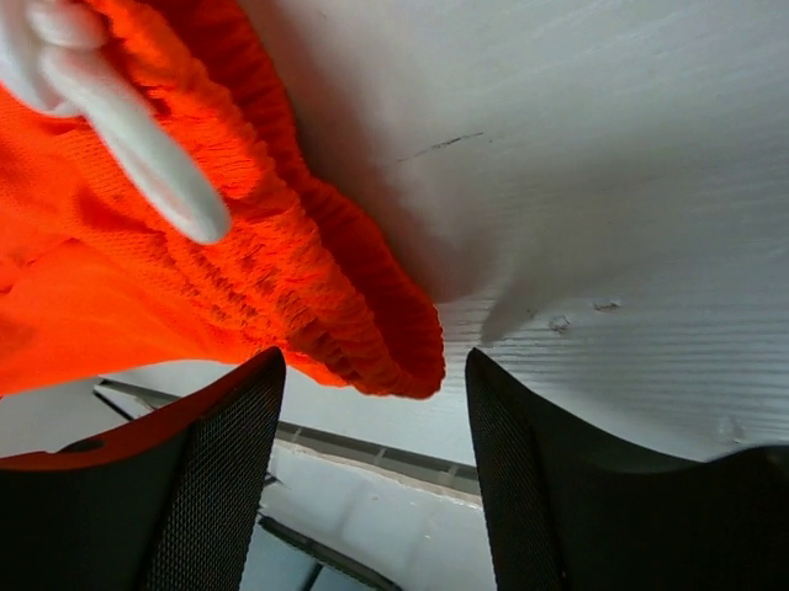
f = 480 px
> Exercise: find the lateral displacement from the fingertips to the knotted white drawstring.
5.3 centimeters to the left
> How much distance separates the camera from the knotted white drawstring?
8.3 centimeters
